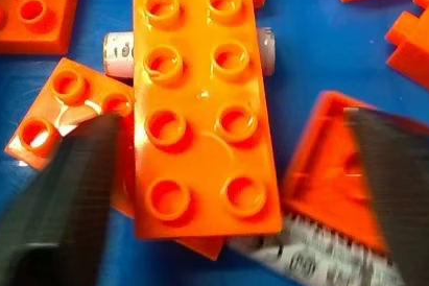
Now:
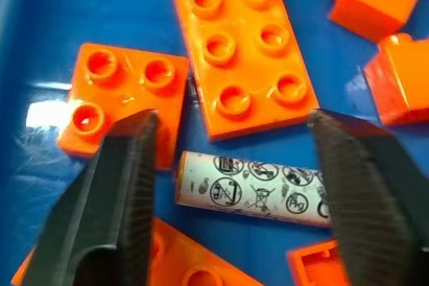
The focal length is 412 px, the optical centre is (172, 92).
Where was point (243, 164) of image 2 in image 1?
moved
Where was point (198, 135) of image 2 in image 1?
hidden
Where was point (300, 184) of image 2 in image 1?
moved
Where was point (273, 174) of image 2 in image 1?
moved
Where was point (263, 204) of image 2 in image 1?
moved
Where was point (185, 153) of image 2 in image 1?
moved
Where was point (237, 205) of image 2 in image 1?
moved
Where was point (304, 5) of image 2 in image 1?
out of view
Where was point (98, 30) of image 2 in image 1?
out of view
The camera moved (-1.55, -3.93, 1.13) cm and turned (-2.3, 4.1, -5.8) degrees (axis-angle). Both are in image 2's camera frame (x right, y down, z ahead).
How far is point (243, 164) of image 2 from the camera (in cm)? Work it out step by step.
In image 1: it moved, so can't triangulate
Depth by eye ≈ 11.1 cm
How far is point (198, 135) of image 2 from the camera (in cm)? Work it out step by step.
In image 1: hidden, so can't triangulate
Depth by eye ≈ 12.1 cm
